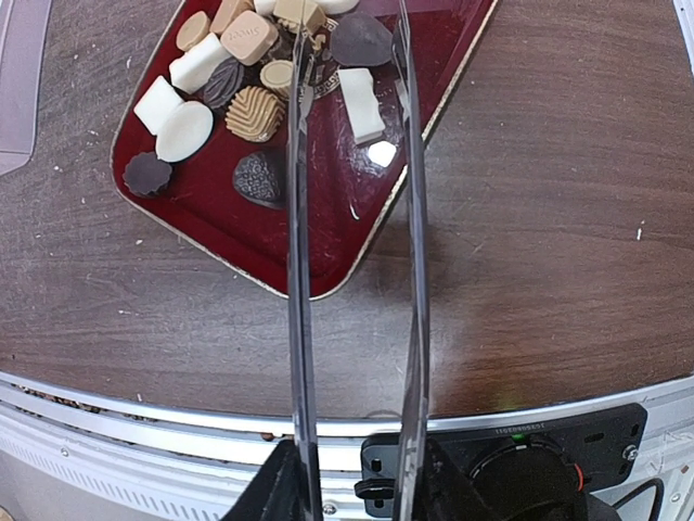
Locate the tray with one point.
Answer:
[313,254]

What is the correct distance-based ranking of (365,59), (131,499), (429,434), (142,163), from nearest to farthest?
1. (365,59)
2. (142,163)
3. (429,434)
4. (131,499)

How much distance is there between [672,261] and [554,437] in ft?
0.452

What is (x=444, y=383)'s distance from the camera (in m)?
0.204

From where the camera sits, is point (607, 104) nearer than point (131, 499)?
Yes

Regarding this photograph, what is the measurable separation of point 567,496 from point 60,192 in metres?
0.381

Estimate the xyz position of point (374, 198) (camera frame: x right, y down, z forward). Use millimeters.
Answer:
(12, -31, 190)

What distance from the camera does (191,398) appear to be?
0.746ft

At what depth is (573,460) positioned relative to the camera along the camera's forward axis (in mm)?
193

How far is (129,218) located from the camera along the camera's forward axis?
21.4cm

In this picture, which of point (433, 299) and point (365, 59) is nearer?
point (365, 59)

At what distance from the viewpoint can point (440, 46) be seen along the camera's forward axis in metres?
0.175

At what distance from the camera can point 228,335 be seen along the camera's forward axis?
21.6 cm

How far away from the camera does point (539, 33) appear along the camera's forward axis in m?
0.168

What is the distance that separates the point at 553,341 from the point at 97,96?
0.348 m

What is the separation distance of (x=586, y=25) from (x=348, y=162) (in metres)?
0.173

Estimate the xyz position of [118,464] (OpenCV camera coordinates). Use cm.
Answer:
(-20.9, 18.5, 24.8)

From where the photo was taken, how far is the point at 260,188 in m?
0.181
